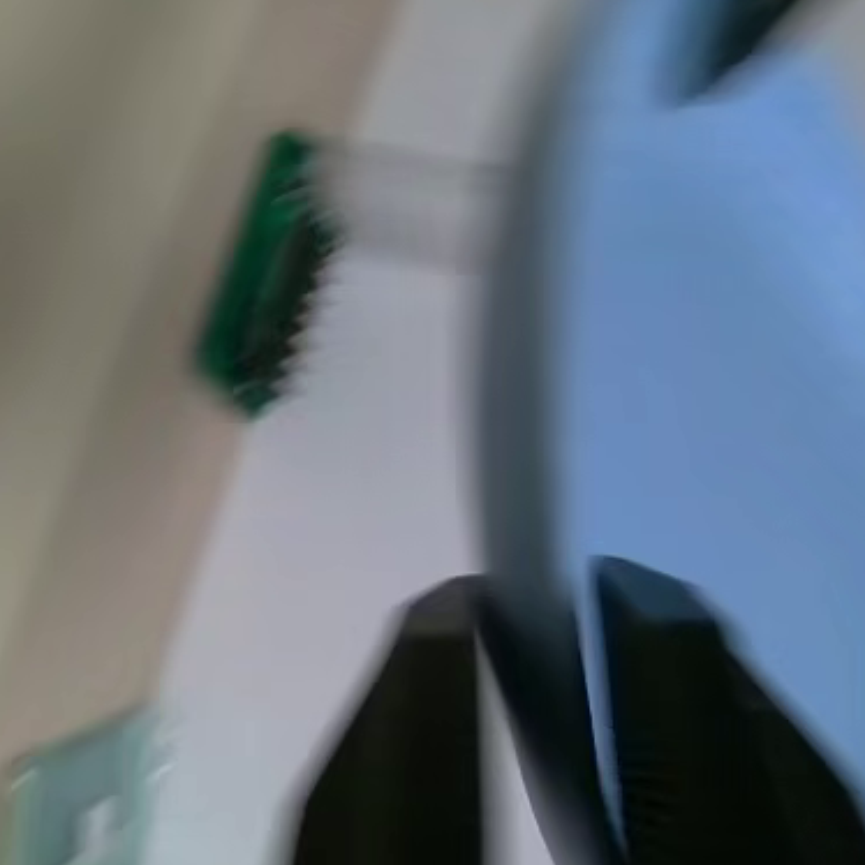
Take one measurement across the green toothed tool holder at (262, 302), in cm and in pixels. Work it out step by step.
Actual size ≈ 16.2 cm
Edge pixels: (228, 400), (318, 145)
Apparent size = √((318 − 228)² + (400 − 145)²) = 270 px
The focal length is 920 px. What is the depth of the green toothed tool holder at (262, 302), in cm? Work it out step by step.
Depth = focal length × actual size ÷ apparent size = 920 × 16.2 ÷ 270 = 55.2 cm
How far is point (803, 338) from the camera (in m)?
0.18
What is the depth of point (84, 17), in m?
0.33
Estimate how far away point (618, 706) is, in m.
0.08
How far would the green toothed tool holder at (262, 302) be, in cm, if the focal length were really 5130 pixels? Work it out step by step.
Depth = focal length × actual size ÷ apparent size = 5130 × 16.2 ÷ 270 = 307.8 cm
